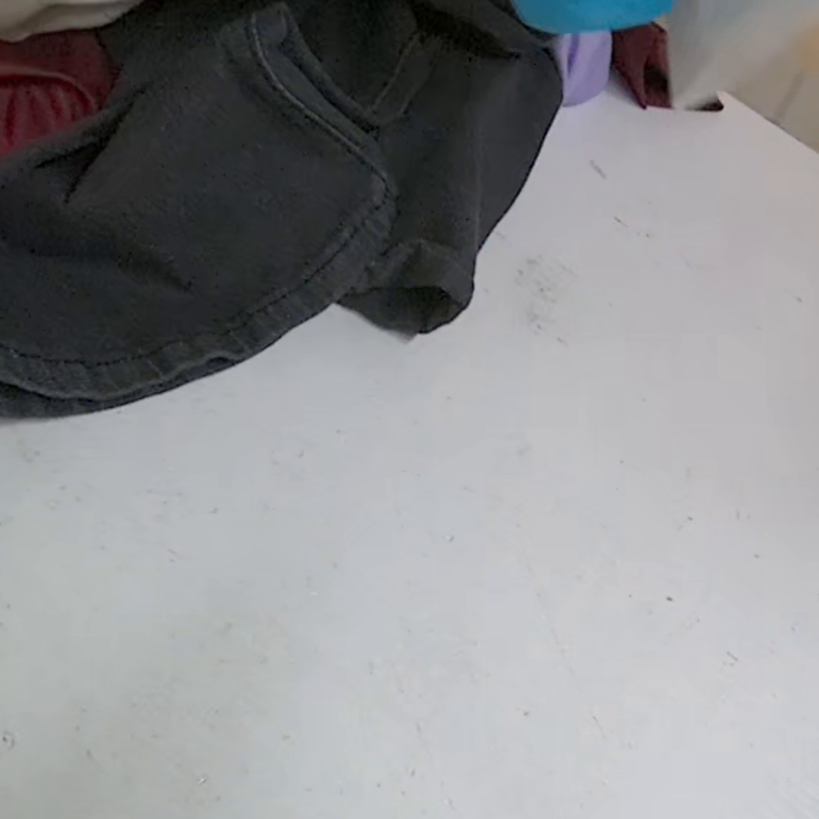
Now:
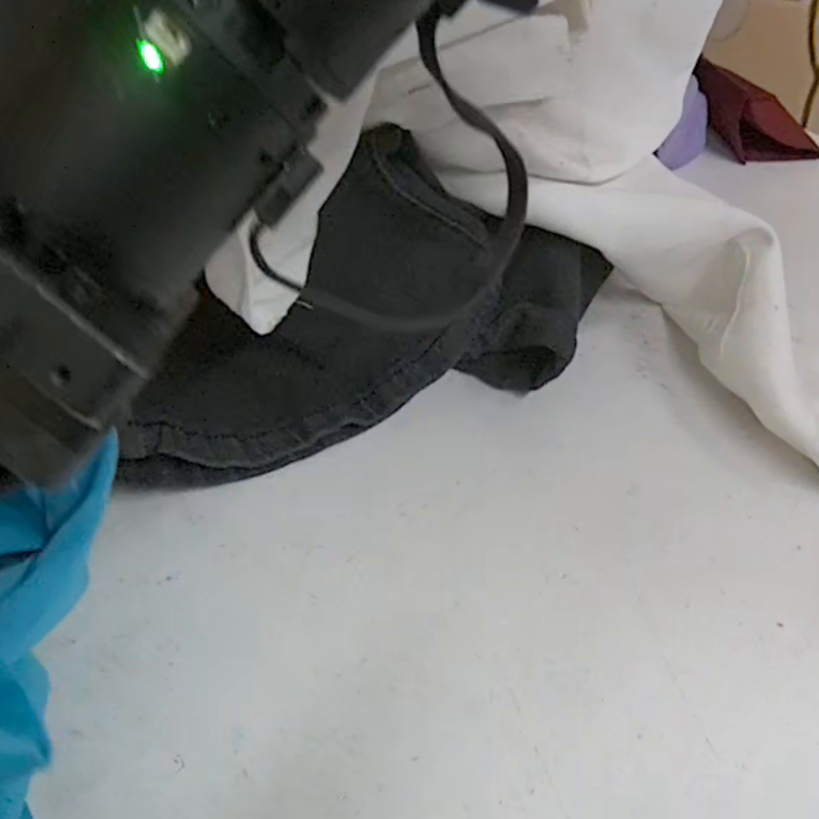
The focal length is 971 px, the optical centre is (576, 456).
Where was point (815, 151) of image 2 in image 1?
[715, 103]
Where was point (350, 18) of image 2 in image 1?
moved
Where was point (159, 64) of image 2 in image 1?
moved
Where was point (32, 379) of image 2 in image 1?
moved
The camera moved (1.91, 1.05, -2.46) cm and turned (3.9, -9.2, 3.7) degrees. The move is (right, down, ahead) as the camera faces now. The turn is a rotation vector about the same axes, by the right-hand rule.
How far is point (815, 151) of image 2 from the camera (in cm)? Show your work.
Same point in image 1: (715, 103)
Lens distortion: small, but non-square pixels can throw off triangulation
Depth by eye ~ 65.4 cm
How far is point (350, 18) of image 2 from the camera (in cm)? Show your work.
Same point in image 1: it moved, so can't triangulate
Depth by eye ~ 18.2 cm
